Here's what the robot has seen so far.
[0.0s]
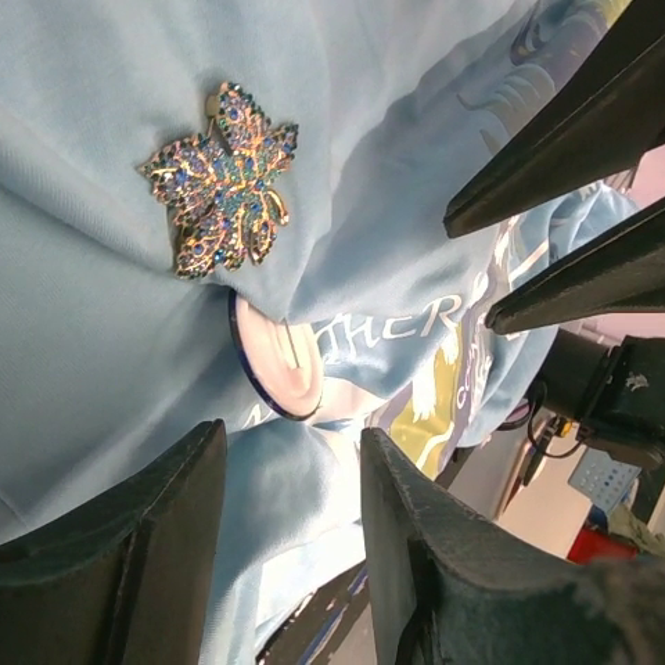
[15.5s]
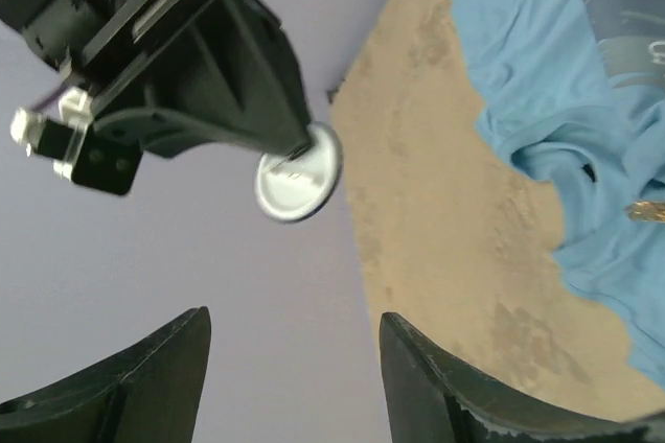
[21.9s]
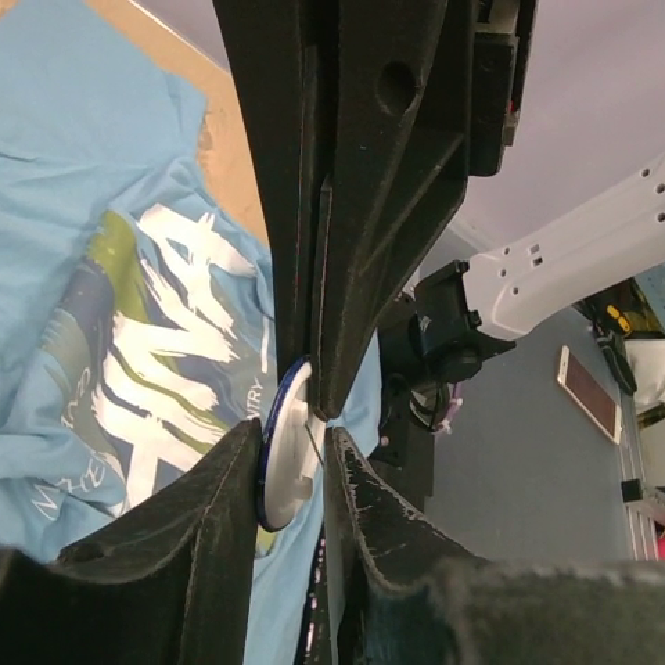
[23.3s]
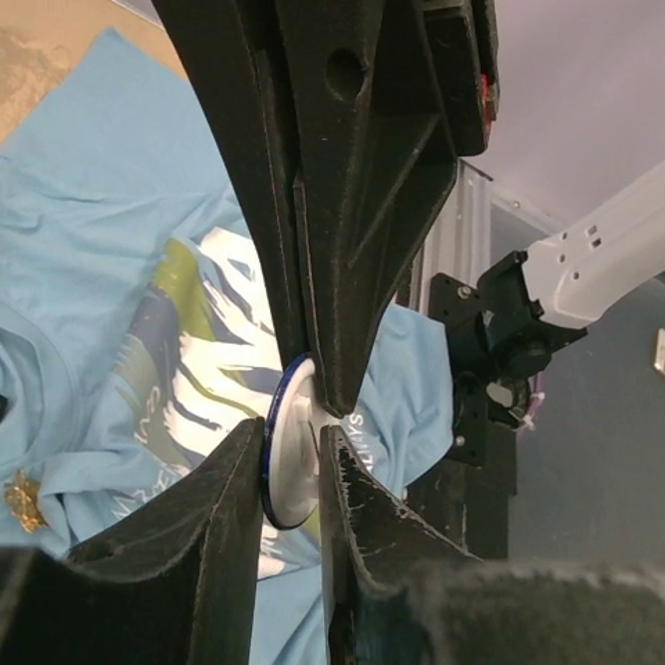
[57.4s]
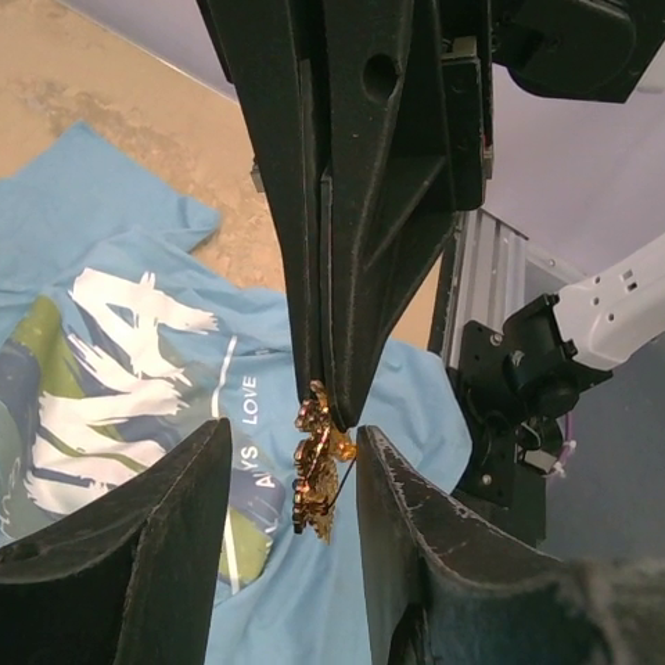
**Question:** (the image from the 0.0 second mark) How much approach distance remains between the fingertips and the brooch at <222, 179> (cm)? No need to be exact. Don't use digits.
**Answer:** Three centimetres

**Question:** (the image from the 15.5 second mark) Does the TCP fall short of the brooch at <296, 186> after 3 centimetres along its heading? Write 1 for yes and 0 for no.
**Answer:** 1

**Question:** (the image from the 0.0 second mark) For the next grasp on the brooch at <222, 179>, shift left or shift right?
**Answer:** Left

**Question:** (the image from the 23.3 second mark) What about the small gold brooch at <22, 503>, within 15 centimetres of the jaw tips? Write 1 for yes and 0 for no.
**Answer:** 0

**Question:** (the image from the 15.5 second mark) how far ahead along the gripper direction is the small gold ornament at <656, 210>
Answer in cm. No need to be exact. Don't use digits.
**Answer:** Twelve centimetres

